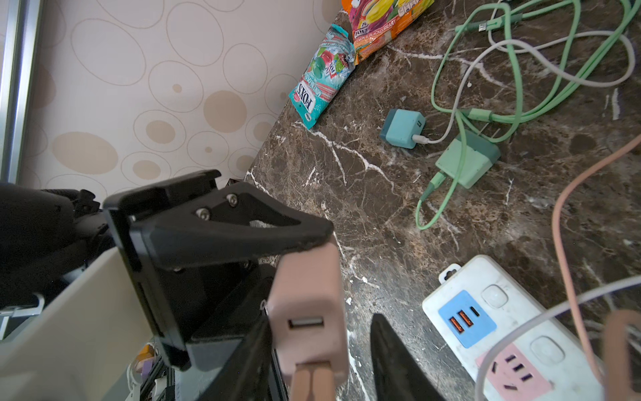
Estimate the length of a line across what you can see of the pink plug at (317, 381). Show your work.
True size ~ 1.4 cm
Endpoints: (291, 381), (334, 381)
Apparent size = 334 - 291 = 43 px
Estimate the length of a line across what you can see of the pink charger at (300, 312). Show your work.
True size ~ 2.5 cm
Endpoints: (268, 315), (345, 310)
Apparent size = sqrt((345 - 268)**2 + (315 - 310)**2) = 77 px
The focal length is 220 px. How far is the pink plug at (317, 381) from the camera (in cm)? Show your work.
Depth = focal length * true size / apparent size = 220 * 1.4 / 43 = 7.2 cm
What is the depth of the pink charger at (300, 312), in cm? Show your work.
Depth = focal length * true size / apparent size = 220 * 2.5 / 77 = 7.1 cm
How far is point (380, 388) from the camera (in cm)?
7.9
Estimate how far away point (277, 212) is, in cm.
12.1
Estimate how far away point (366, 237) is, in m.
0.324
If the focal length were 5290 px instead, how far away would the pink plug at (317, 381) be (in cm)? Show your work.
Depth = focal length * true size / apparent size = 5290 * 1.4 / 43 = 172.2 cm
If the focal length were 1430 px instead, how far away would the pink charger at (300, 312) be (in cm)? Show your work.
Depth = focal length * true size / apparent size = 1430 * 2.5 / 77 = 46.4 cm
